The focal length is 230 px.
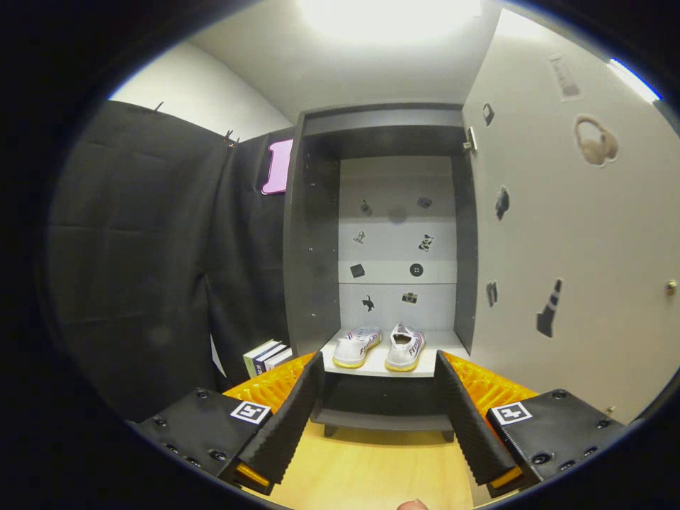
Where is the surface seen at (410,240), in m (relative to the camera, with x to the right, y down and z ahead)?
(0.196, -0.048, 0.630)

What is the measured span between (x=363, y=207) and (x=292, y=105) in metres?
2.029

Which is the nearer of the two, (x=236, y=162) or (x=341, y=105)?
(x=341, y=105)

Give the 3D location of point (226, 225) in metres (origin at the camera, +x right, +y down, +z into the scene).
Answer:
(-0.519, -0.152, 0.957)

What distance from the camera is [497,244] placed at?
293mm

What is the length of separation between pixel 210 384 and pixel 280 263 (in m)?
0.759

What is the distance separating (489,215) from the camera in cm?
31.9

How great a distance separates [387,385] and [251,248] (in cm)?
75.2

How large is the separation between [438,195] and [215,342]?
3.775ft

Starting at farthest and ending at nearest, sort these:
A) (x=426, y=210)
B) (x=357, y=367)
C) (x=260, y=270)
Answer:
(x=260, y=270)
(x=426, y=210)
(x=357, y=367)

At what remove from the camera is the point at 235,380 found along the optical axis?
0.883m

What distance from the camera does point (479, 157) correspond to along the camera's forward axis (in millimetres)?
333

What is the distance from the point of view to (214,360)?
880 mm

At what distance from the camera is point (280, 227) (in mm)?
875

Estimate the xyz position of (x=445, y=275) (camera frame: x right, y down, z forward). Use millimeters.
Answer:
(292, 64, 594)

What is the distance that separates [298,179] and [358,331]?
0.419 metres

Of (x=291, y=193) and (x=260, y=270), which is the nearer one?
(x=291, y=193)

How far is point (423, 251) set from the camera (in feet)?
2.023

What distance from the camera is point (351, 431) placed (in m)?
0.454

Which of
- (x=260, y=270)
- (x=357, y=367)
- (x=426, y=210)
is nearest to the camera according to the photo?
(x=357, y=367)

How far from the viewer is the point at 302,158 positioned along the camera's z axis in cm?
45.2

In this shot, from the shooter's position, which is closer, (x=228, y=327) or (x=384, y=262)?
(x=384, y=262)

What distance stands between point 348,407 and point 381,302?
35.2 centimetres
